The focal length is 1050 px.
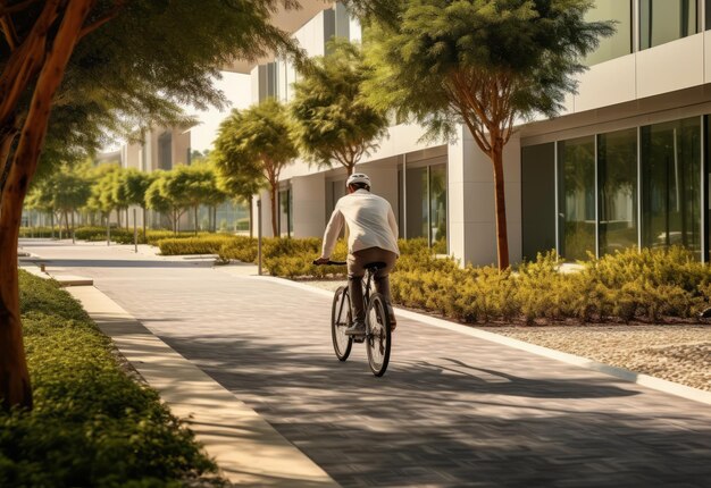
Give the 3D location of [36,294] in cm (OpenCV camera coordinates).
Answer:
(-466, 74, 1541)

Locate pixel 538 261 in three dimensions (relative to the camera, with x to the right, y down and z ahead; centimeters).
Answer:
(319, 31, 1833)

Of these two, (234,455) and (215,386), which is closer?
(234,455)

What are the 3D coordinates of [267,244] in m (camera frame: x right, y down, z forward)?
(-2.87, 0.02, 34.34)

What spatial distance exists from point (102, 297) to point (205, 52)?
362 inches

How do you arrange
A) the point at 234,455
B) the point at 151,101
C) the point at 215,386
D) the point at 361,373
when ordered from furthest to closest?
1. the point at 151,101
2. the point at 361,373
3. the point at 215,386
4. the point at 234,455

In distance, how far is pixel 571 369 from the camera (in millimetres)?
10078

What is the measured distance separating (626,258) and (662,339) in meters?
5.04

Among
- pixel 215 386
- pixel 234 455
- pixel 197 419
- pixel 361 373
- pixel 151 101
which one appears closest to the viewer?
pixel 234 455

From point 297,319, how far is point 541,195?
51.1 feet

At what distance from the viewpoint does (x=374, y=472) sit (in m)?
5.85

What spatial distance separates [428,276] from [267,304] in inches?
113

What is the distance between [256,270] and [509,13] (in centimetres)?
1584

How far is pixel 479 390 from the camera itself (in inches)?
344

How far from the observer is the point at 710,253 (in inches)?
853

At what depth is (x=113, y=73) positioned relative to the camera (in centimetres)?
1070

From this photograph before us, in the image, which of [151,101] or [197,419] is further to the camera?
[151,101]

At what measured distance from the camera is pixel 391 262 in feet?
31.7

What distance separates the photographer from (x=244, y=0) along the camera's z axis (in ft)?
31.8

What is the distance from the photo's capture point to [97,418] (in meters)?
5.51

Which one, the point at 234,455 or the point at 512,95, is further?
the point at 512,95

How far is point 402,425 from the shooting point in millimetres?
7242

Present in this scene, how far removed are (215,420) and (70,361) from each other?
1601mm
